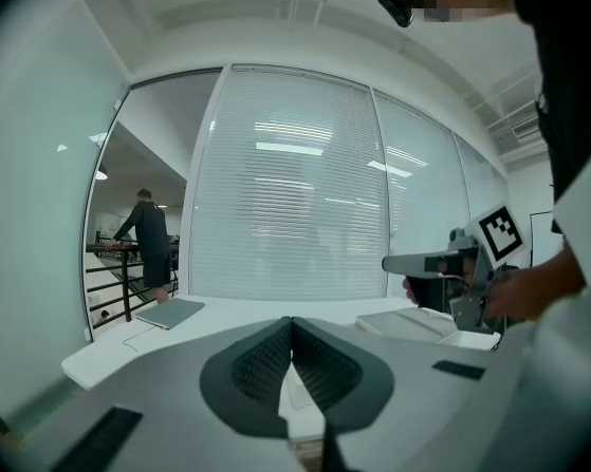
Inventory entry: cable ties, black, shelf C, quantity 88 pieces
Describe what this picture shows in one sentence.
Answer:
A wide-angle view over a dark gripper shows a white table in a room with glass walls and blinds, with someone holding a device with a black-and-white square marker on the right and another person in dark clothes standing by a railing beyond a doorway.
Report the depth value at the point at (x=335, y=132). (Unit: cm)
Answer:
86.1 cm
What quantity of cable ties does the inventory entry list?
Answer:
The entry lists 88 pieces.
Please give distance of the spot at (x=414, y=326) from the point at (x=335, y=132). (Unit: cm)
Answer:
101.6 cm
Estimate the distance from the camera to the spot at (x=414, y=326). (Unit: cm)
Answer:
32.1 cm
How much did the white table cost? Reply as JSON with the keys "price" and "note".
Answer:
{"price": null, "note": "The photo can't show what the table cost."}
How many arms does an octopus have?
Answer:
An octopus has eight arms.
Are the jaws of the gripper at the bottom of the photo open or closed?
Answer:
The gripper's jaws look closed, with their tips meeting.
